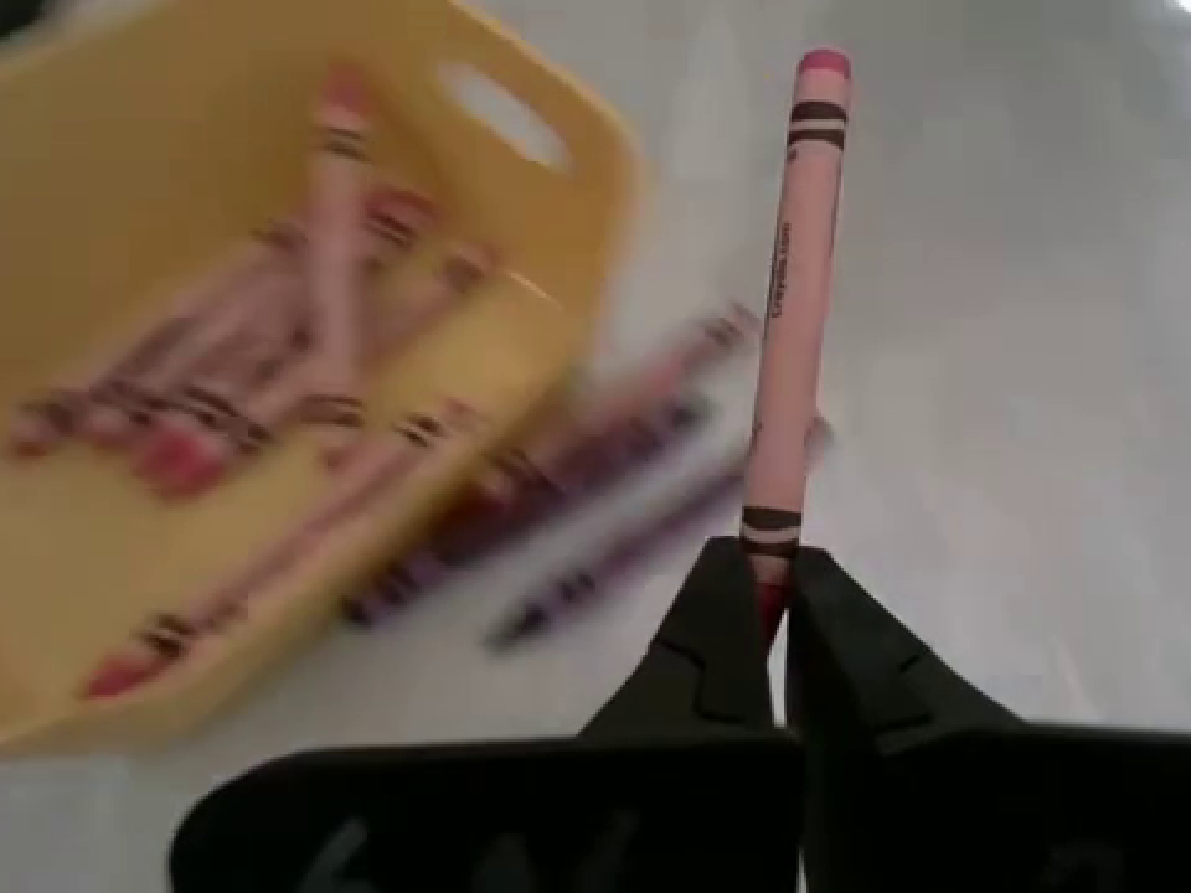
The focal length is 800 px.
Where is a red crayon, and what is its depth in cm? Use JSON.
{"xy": [333, 413], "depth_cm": 17.2}
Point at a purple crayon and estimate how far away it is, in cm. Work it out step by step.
Pixel: (626, 447)
Edge pixels: (351, 620), (699, 399)
Apparent size = √((699 - 351)² + (620 - 399)²) = 412 px
Physical size ≈ 9.3 cm
Distance from the camera = focal length · physical size / apparent size = 800 · 9.3 / 412 = 18.1 cm
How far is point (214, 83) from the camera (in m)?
0.172
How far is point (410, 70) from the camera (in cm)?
18.3
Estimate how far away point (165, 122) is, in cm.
16.8
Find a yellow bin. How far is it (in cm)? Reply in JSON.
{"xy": [98, 152], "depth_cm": 16.2}
